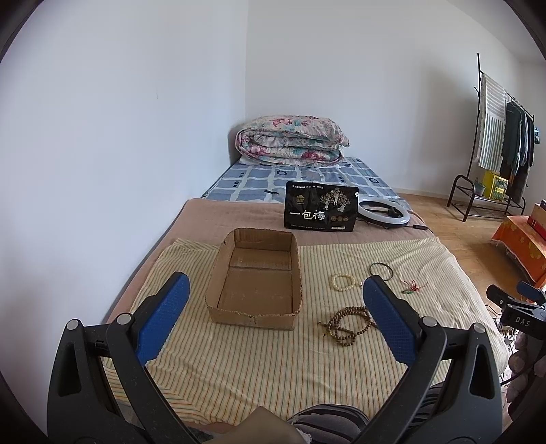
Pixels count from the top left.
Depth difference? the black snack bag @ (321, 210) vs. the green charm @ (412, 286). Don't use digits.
two hundred eighteen millimetres
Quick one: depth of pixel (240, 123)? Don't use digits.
one thousand five hundred twenty-three millimetres
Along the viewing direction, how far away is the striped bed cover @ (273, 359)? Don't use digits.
three hundred five millimetres
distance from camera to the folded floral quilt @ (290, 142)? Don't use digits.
one thousand two hundred ninety-six millimetres
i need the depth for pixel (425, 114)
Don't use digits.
one thousand four hundred sixty-seven millimetres
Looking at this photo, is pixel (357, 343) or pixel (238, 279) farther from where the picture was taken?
pixel (238, 279)
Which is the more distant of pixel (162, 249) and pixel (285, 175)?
pixel (285, 175)
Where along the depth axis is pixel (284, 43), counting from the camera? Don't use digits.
one thousand three hundred twenty millimetres
